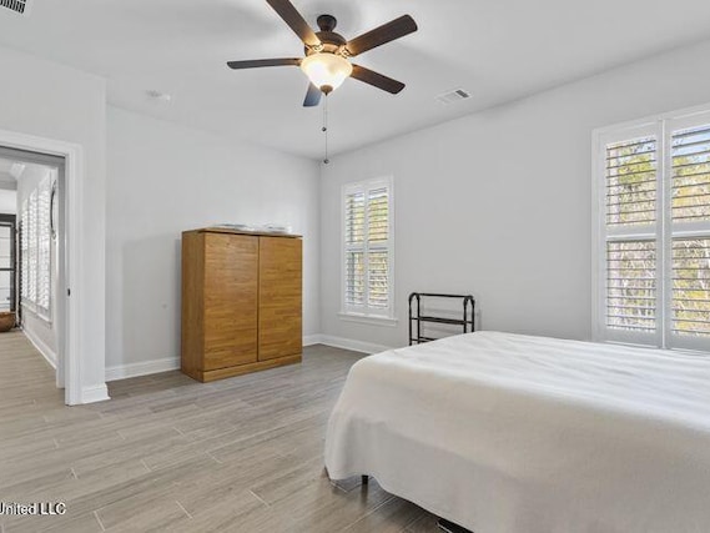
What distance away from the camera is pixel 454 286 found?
4.47 meters

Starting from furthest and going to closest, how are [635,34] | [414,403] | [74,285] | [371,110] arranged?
[371,110] → [74,285] → [635,34] → [414,403]

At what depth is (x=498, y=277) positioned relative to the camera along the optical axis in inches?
160

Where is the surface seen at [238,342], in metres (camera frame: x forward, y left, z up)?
(4.36, 1.32, -0.87)

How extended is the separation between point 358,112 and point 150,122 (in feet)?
7.80

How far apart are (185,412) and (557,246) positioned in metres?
3.64

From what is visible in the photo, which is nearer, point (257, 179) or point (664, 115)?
point (664, 115)

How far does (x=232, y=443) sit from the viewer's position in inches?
104

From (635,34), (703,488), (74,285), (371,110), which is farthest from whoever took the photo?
(371,110)

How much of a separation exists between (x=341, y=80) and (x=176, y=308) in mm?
3361

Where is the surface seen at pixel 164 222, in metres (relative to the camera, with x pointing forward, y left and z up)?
(4.50, 2.24, 0.51)

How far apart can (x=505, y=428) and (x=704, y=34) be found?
129 inches

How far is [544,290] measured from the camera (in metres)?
3.71

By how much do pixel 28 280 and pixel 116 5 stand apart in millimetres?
6051

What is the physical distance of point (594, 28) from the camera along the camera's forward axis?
8.96ft

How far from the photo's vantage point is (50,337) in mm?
4940

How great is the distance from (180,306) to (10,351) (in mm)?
3048

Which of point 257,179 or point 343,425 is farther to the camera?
point 257,179

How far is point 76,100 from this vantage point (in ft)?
11.0

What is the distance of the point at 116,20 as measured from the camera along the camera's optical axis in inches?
105

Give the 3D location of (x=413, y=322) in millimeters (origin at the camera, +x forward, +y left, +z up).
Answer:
(4899, -750, -718)

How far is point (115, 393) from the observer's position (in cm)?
364

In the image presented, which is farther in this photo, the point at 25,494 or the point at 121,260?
the point at 121,260
